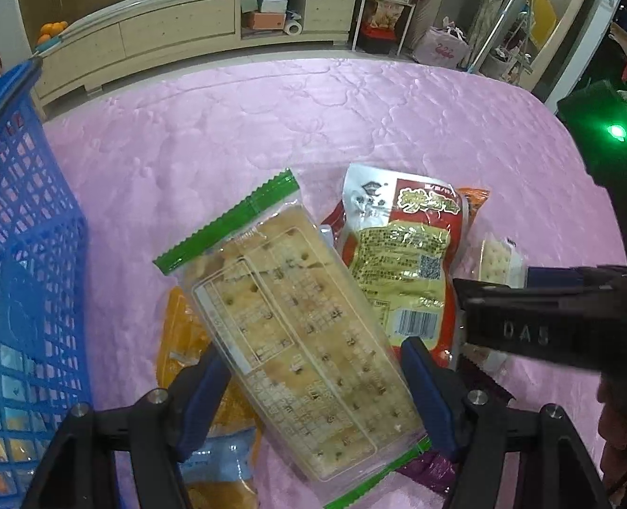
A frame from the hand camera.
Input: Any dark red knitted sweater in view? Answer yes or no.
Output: No.
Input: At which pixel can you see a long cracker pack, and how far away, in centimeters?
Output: 293,328, 10cm
